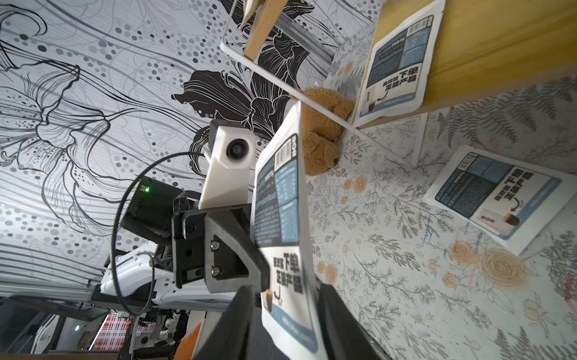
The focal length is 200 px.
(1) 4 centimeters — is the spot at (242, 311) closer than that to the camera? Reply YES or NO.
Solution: NO
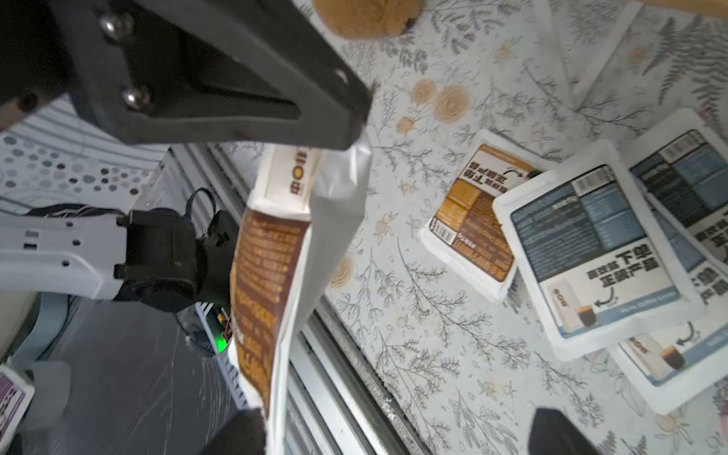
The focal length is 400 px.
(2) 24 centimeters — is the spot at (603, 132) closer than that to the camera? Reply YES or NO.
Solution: NO
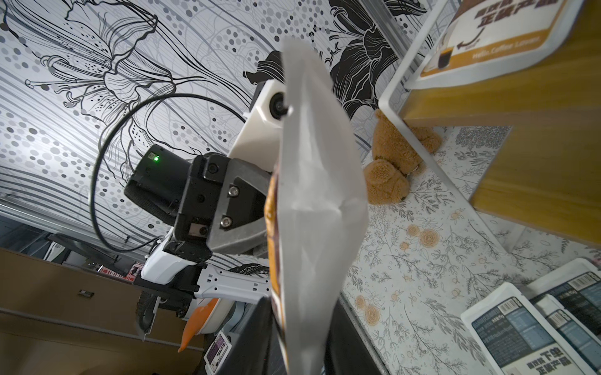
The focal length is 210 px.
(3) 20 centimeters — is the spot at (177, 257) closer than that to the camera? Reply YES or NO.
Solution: NO
